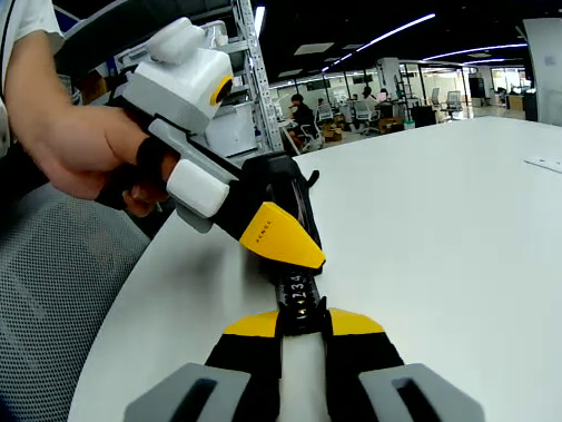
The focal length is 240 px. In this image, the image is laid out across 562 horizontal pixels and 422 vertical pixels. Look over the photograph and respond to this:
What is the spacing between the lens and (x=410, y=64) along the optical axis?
14.560 ft

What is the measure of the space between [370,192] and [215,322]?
0.223 meters

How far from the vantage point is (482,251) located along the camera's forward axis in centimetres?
12.1

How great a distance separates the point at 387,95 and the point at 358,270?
5912 millimetres

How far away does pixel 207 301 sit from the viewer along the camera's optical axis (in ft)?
0.551

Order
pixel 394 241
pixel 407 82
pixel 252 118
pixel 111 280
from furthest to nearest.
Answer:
pixel 407 82 → pixel 252 118 → pixel 111 280 → pixel 394 241

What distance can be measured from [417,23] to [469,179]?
5432 mm

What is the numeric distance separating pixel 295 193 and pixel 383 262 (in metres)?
0.080

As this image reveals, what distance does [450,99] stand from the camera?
3.967 meters

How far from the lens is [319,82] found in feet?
17.281

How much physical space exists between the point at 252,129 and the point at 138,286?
43.58 inches

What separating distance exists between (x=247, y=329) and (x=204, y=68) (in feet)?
0.524

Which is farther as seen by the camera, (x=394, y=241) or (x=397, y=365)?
(x=394, y=241)

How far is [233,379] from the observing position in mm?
56

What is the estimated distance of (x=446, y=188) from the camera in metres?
0.220

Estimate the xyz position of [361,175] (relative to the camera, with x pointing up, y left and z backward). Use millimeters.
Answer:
(53, -120, -336)

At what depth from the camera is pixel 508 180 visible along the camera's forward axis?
0.183 m

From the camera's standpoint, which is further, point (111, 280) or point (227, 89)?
point (111, 280)

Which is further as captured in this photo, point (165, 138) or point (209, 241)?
point (209, 241)

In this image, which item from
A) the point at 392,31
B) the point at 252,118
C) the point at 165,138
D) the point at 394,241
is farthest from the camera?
the point at 392,31

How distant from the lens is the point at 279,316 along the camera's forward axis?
0.104 meters

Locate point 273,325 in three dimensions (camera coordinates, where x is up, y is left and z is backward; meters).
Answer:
(-0.050, 0.004, -0.094)

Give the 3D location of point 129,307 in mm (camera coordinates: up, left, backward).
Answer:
(-91, 144, -175)
